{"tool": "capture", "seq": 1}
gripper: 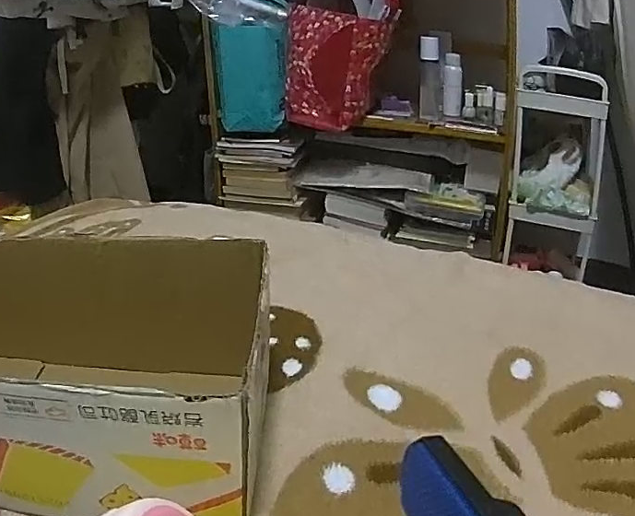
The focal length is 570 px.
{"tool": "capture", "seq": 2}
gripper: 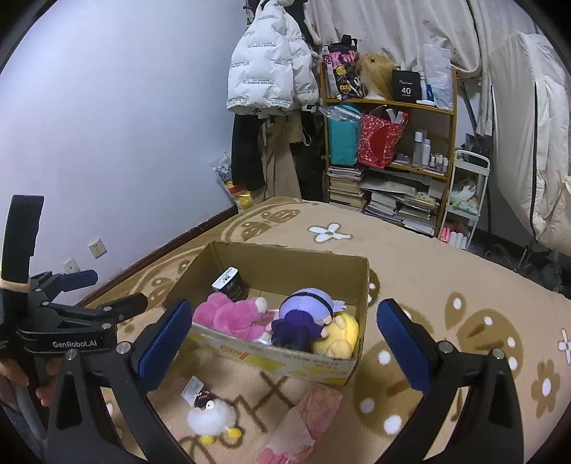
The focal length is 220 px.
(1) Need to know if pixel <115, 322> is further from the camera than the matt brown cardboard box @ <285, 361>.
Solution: No.
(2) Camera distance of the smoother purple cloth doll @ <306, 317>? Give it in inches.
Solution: 8.8
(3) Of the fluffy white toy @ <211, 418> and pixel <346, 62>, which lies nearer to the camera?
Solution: fluffy white toy @ <211, 418>
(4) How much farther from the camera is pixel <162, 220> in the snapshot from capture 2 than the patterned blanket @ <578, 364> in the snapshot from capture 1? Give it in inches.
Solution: 28.1
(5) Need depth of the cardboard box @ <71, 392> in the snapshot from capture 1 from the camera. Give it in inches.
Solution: 8.7
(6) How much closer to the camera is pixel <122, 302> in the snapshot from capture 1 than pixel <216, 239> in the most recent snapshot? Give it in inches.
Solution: 8.2
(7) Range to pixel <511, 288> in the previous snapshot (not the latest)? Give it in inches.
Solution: 21.7
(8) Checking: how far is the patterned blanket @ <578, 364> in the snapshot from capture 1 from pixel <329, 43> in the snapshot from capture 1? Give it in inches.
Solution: 32.9
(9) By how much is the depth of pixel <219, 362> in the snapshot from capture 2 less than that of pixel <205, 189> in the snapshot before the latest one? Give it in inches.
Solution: 43.1
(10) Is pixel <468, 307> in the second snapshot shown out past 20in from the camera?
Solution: No.
